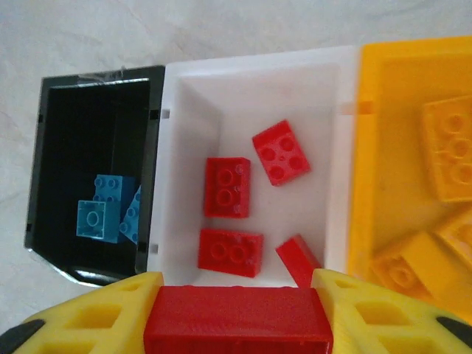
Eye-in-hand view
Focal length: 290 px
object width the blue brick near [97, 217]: 0.04 m.
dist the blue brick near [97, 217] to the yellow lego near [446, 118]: 0.27 m.
